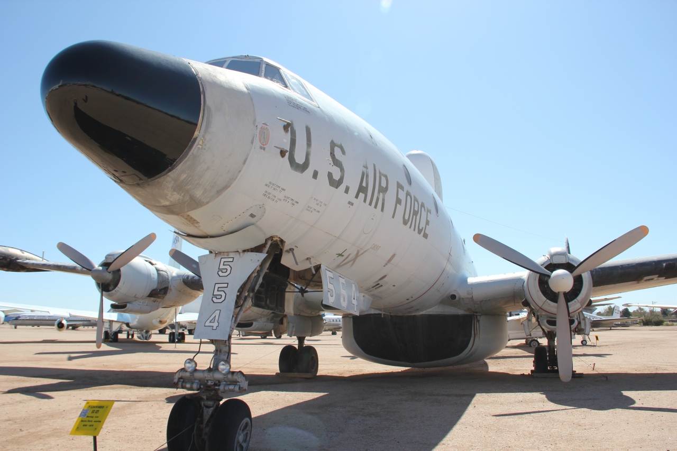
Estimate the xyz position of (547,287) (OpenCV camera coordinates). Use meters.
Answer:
(4.69, 1.39, 9.97)

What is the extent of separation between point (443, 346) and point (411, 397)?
8.77 ft

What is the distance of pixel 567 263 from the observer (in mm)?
9688

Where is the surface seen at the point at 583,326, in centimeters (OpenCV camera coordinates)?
(641, 265, 1163)

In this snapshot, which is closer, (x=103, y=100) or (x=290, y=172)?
(x=103, y=100)

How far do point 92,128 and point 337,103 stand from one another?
3692mm

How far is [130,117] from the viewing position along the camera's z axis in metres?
4.11

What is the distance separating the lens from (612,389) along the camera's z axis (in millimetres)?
9398

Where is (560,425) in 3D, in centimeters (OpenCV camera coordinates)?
(309, 279, 620)

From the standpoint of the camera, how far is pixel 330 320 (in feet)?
158

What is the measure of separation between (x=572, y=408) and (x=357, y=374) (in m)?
7.55

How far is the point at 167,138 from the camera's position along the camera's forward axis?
14.0 ft

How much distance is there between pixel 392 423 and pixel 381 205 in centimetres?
321

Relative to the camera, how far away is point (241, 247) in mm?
5574

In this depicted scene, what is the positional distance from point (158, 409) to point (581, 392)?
8256 mm

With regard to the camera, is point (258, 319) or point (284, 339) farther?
point (284, 339)

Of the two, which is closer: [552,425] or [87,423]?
[87,423]

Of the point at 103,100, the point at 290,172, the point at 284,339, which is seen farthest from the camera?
the point at 284,339

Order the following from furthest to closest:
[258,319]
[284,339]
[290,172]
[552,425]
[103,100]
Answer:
[284,339] > [258,319] > [552,425] > [290,172] > [103,100]

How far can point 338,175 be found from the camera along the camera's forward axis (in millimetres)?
5809

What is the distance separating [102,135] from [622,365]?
17665 mm

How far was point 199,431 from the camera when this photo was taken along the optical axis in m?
4.65

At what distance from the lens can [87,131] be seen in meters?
4.16
